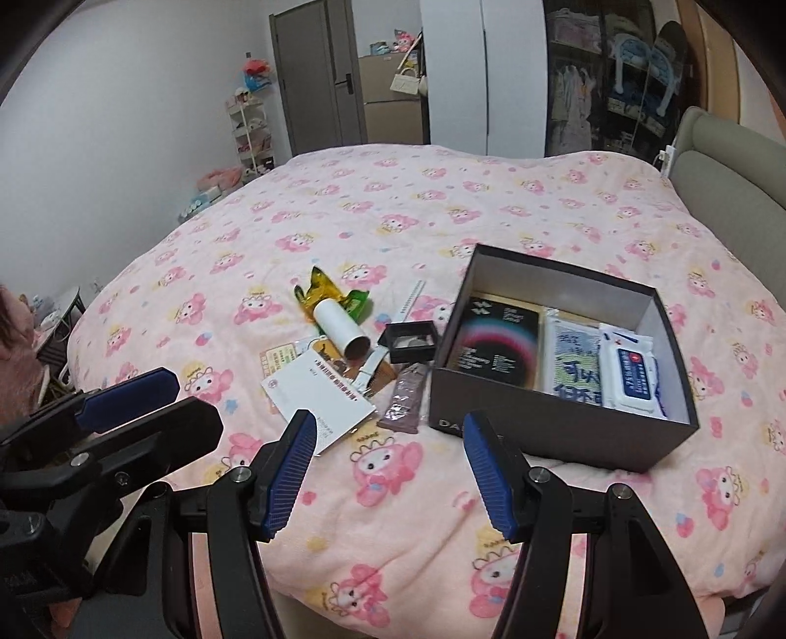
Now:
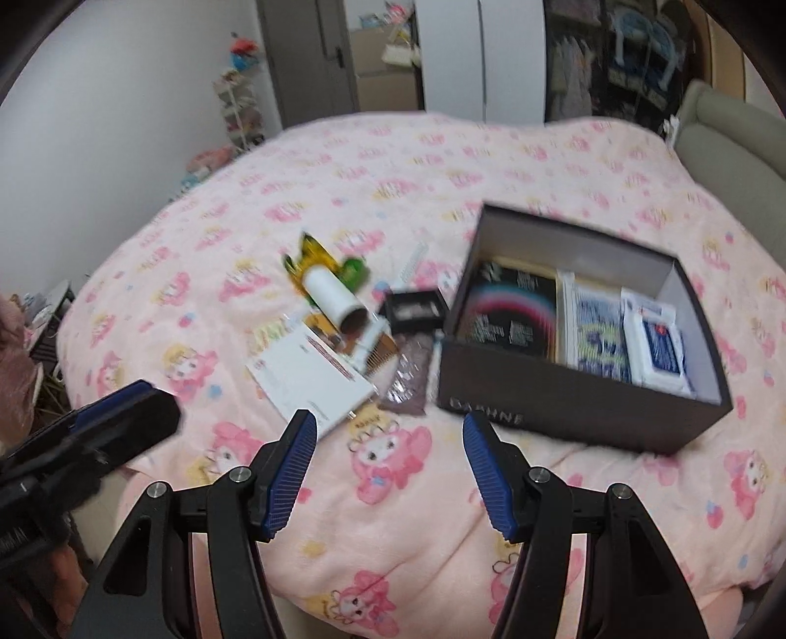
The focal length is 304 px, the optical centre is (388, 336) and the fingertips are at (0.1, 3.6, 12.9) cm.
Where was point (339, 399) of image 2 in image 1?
[342, 416]
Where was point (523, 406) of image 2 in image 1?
[504, 427]
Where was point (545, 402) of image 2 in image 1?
[521, 422]
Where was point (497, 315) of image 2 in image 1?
[484, 346]
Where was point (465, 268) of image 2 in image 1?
[457, 303]
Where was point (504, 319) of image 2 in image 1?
[490, 349]
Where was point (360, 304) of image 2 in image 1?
[363, 334]
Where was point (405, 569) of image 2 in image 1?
[397, 563]
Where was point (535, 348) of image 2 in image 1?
[516, 375]
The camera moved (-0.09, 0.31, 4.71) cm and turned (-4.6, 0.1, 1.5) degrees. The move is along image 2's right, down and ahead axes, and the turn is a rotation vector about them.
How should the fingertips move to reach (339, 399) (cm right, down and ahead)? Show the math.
In image 1: (342, 416)
Lens distortion: small
Corrected for the turn = (342, 416) rotated by (4.6, -0.1, -1.5) degrees = (344, 392)
Shift in y = 392 − 399 = -7 px, too small to triangulate
Estimated depth ≈ 29.8 cm
Right of the camera ≈ -5.0 cm
Down from the camera ≈ 6.3 cm
From the fingertips = (right, down, depth) − fingertips = (-5.0, 6.3, 29.8) − (0.1, 3.6, 12.9) = (-5.1, 2.7, 16.9) cm
Between the fingers? no
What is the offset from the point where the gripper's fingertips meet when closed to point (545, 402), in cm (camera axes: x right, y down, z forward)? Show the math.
In image 1: (521, 422)
Lens distortion: too large to triangulate
Estimated depth ≈ 22.0 cm
Right of the camera ≈ 12.8 cm
Down from the camera ≈ 5.4 cm
From the fingertips = (right, down, depth) − fingertips = (12.8, 5.4, 22.0) − (0.1, 3.6, 12.9) = (12.7, 1.8, 9.1) cm
Between the fingers? no
